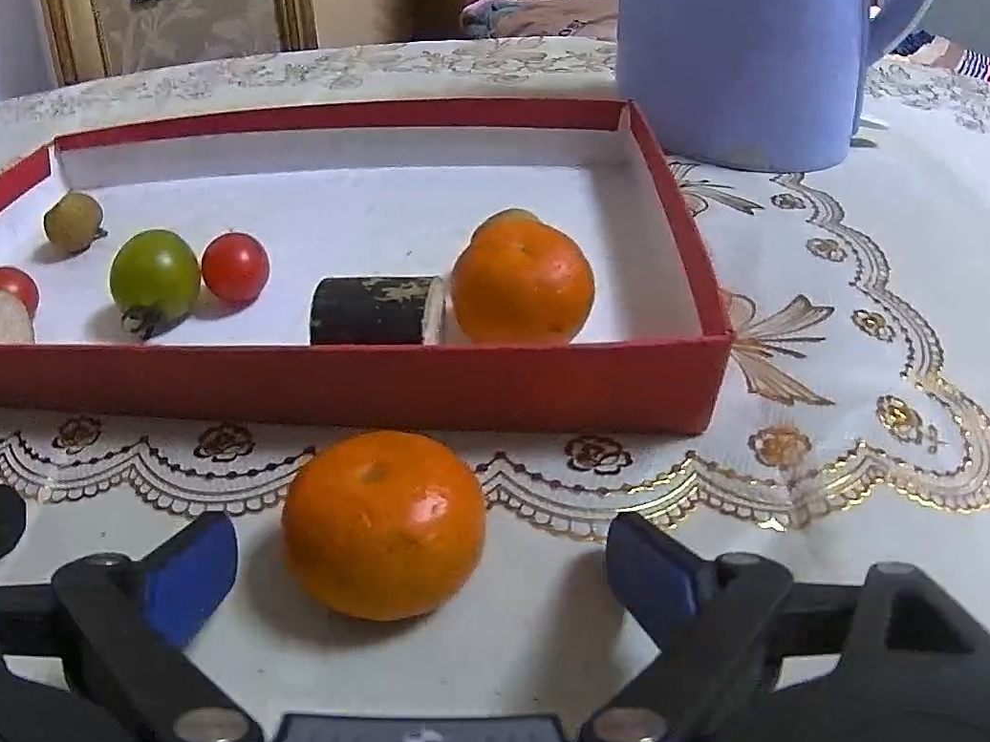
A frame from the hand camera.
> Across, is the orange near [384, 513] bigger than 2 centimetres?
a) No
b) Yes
b
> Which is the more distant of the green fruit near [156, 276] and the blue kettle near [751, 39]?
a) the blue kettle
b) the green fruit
a
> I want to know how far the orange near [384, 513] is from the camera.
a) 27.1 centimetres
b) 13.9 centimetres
b
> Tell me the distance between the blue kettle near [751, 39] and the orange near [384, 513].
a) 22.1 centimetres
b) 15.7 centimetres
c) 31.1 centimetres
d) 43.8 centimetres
c
